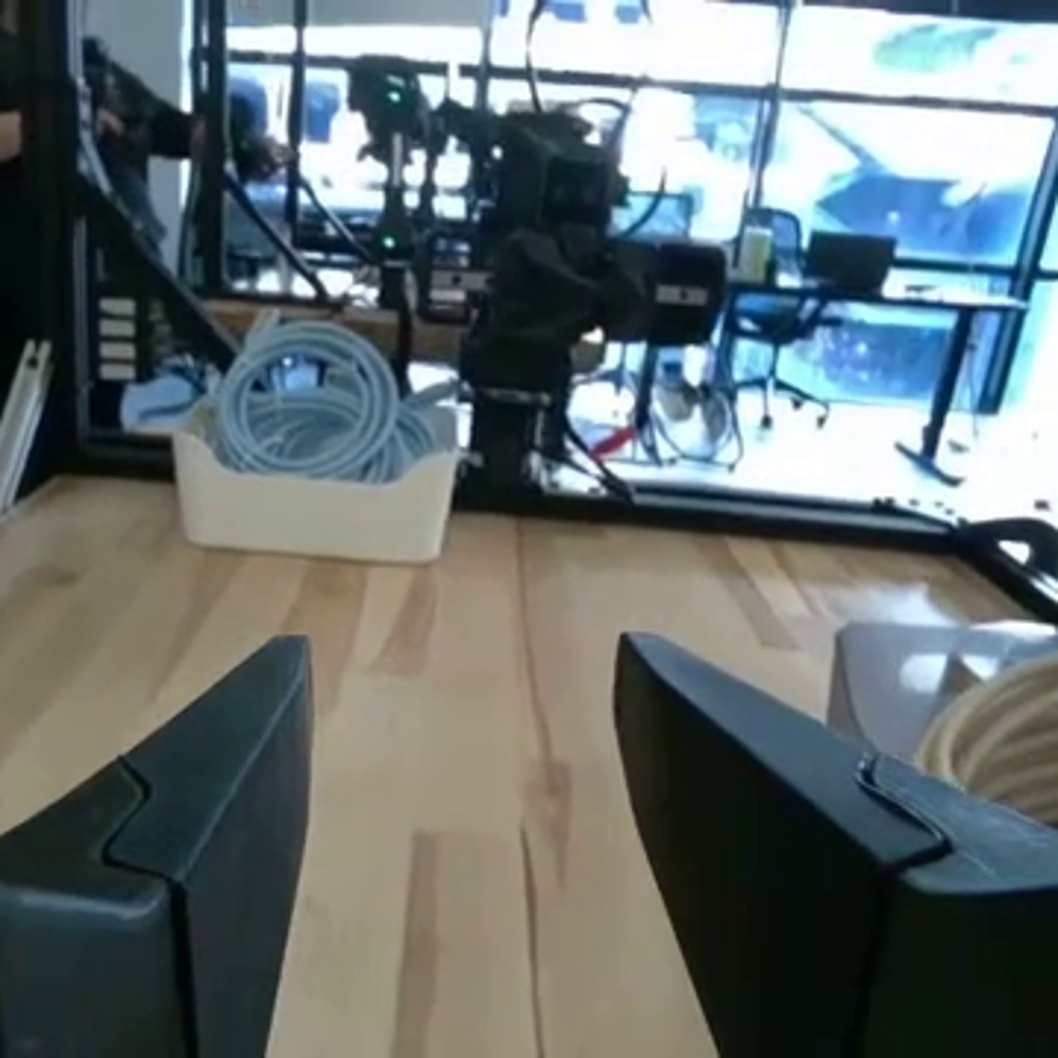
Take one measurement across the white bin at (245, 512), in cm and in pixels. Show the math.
Real span ≈ 18.5 cm
Opposite edges: (176, 480), (452, 487)
Span in pixels = √((452 − 176)² + (487 − 480)²) = 276 px
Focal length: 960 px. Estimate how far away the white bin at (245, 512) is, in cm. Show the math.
Distance from the camera = focal length × real span ÷ span in pixels = 960 × 18.5 ÷ 276 = 64.3 cm
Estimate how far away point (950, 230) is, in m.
4.231
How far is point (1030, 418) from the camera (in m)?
4.337
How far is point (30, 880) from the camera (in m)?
0.057
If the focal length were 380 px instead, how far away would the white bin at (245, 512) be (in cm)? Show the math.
Distance from the camera = focal length × real span ÷ span in pixels = 380 × 18.5 ÷ 276 = 25.5 cm
